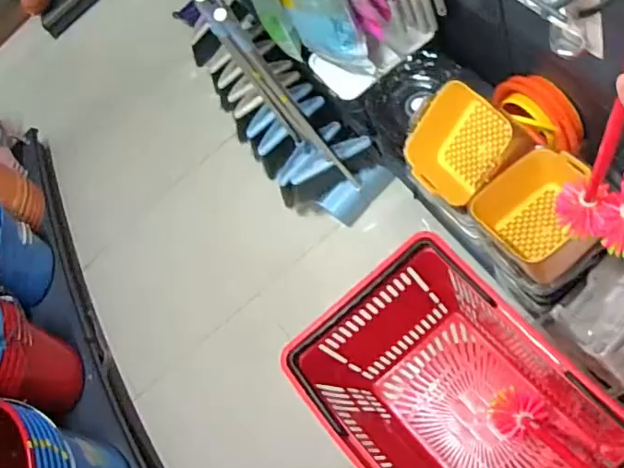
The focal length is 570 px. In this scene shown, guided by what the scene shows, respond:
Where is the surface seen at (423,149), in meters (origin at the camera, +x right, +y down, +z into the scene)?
(0.254, -0.193, 1.264)

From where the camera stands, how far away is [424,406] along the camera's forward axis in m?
1.023

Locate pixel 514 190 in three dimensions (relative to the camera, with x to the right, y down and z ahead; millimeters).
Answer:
(425, -87, 1140)

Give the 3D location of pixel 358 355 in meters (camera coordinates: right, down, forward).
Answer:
(0.072, 0.211, 0.976)

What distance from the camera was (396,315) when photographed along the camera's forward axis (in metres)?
0.952

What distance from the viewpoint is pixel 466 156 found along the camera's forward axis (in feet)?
4.111

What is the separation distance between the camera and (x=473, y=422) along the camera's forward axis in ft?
3.129

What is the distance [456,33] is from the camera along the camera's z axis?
1.374 metres

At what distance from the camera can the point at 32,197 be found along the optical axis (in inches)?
85.88

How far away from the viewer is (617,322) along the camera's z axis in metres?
0.989

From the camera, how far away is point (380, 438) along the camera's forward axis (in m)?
0.895

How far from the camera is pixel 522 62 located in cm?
134.5
